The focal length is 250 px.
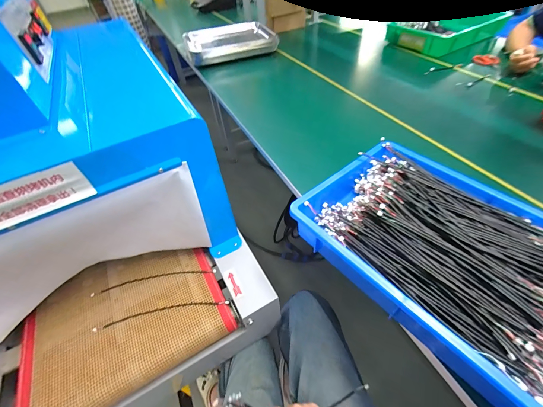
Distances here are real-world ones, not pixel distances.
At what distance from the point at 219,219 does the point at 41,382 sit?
443 millimetres

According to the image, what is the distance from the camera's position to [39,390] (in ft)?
1.534

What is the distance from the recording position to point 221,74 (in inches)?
46.70

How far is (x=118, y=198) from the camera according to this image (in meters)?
0.425

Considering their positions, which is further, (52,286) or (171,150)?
(52,286)

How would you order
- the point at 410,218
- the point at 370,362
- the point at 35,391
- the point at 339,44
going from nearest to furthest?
the point at 410,218 < the point at 35,391 < the point at 370,362 < the point at 339,44

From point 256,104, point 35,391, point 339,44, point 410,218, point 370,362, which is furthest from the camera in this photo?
point 339,44

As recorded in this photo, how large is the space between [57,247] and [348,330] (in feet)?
3.404

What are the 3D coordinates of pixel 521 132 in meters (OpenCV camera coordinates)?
(0.666, -0.190, 0.678)

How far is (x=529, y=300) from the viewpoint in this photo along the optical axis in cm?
30.7

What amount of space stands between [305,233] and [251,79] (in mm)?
1043

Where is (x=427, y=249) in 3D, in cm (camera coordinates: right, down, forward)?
(22.3, 6.6, 36.4)

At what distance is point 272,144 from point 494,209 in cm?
115.7

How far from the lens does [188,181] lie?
0.457 metres

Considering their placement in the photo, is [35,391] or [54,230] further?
[35,391]

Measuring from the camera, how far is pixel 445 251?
0.359 m

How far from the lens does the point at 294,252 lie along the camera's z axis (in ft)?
4.017

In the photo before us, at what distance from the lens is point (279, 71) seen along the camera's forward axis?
1213 mm

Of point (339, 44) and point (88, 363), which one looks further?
point (339, 44)

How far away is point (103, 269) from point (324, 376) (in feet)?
1.812

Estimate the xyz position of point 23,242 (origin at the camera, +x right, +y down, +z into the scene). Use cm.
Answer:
(-39.4, 6.2, 40.3)

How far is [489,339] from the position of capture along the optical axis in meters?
0.295

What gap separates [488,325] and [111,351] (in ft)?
2.041
